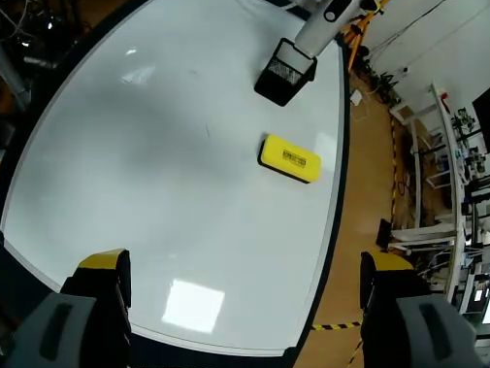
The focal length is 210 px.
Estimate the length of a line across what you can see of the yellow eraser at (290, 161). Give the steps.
True size ≈ 5.3 cm
Edges: (285, 174), (297, 146)
Size in pixels = √((297 - 285)² + (174 - 146)²) = 30 px
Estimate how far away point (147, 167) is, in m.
0.278
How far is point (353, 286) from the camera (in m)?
1.219
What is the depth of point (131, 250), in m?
0.238
